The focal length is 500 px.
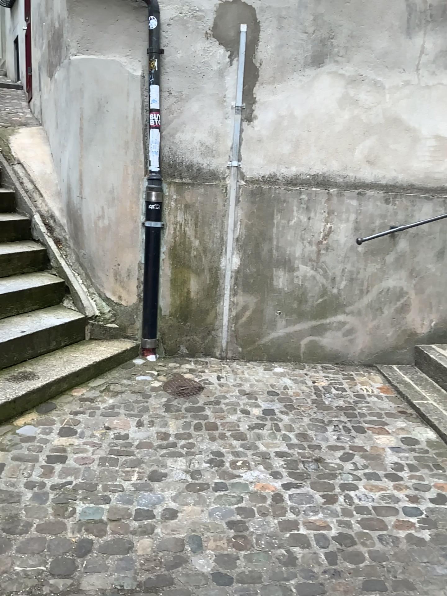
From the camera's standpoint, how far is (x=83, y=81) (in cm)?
344

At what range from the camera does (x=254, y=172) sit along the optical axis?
3518 mm

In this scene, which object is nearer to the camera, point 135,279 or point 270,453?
point 270,453

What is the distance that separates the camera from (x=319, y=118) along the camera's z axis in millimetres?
3506

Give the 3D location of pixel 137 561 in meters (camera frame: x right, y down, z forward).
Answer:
(-0.32, 1.02, 1.89)

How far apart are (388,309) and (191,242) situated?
1.55m

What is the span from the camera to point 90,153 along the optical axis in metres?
3.50

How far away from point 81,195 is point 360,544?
2786 mm

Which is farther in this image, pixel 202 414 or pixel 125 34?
pixel 125 34

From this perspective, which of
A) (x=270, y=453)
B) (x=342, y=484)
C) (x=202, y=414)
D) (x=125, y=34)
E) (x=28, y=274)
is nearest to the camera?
(x=342, y=484)

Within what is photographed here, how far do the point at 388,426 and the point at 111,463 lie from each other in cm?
159

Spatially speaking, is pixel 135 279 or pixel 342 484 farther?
pixel 135 279

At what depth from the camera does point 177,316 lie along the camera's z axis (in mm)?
3623

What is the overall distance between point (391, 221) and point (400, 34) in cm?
128

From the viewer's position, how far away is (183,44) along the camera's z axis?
3375 millimetres

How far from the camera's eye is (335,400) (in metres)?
3.18

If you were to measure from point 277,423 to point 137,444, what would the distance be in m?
0.81

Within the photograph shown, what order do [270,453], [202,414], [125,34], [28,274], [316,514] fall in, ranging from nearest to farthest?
[316,514], [270,453], [202,414], [125,34], [28,274]

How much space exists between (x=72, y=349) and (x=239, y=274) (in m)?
1.27

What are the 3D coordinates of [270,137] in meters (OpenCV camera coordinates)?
(0.33, -1.08, 3.50)

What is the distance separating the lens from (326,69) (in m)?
3.45

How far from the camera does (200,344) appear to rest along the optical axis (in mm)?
3656

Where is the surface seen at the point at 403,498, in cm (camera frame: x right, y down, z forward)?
(84, 96, 231)
